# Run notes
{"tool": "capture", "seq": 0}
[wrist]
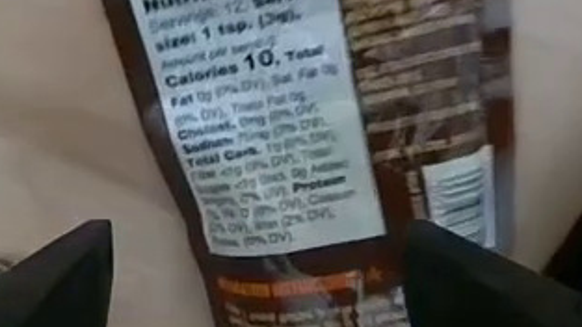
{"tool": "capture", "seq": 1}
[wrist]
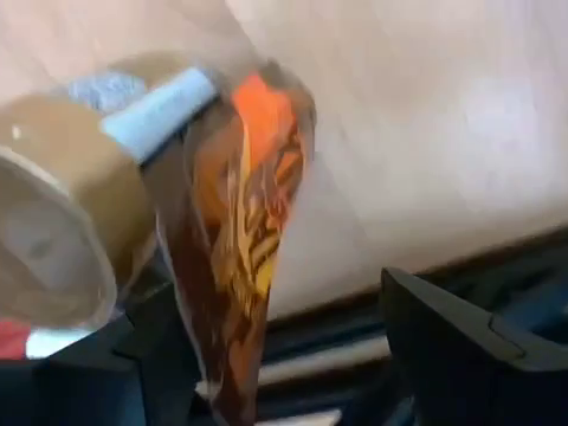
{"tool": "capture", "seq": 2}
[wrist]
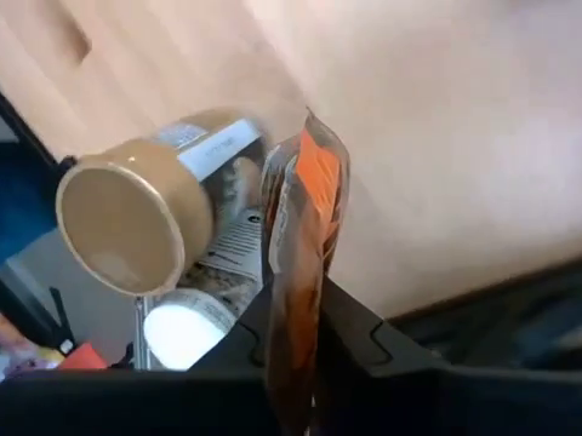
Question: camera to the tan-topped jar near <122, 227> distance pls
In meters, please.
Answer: about 0.144 meters

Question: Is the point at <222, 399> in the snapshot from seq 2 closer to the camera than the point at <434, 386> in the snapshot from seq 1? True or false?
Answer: true

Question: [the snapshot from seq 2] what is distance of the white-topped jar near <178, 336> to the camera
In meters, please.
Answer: about 0.159 meters

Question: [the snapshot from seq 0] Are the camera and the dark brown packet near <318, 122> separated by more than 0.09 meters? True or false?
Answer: true

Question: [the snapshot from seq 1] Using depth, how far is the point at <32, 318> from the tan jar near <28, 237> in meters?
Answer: about 0.027 meters

